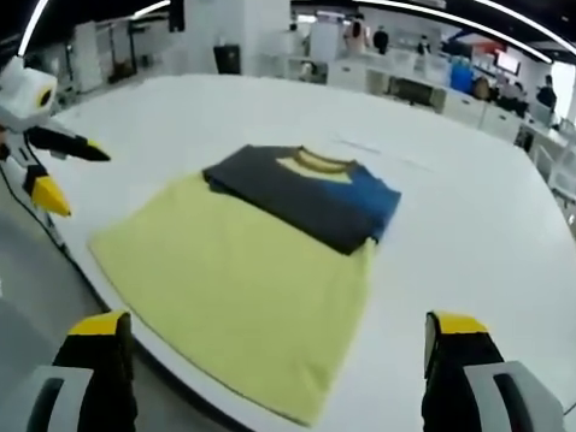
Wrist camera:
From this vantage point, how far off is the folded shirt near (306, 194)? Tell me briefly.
Somewhere near 41.4cm.
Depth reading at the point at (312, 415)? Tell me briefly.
Estimated at 17.2cm.
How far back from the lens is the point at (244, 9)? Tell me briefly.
It's about 209.1cm away.
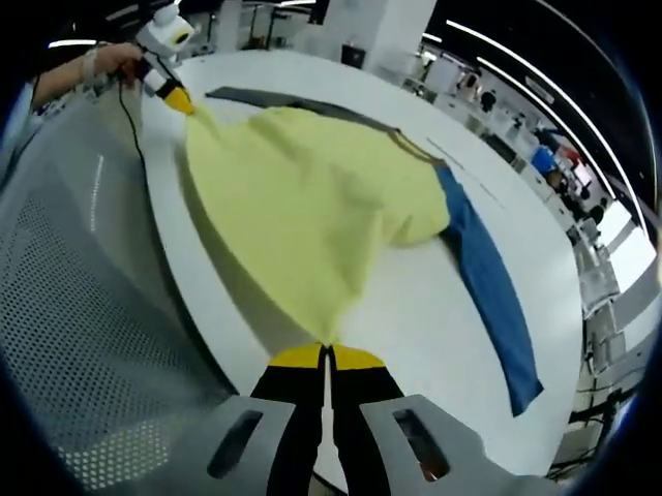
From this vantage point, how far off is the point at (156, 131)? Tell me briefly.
Somewhere near 26.8cm.
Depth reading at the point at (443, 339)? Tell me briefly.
Estimated at 17.5cm.
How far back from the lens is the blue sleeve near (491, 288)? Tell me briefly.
It's about 22.4cm away.
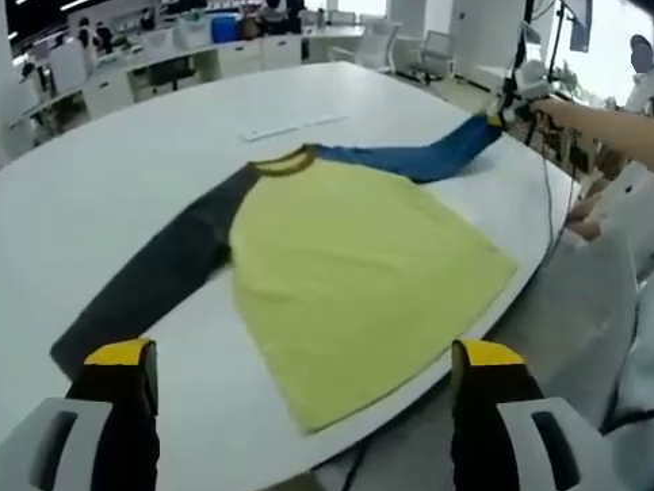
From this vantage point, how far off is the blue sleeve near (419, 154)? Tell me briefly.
Somewhere near 56.9cm.
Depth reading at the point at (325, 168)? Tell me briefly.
Estimated at 51.4cm.
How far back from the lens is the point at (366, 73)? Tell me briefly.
It's about 105.1cm away.
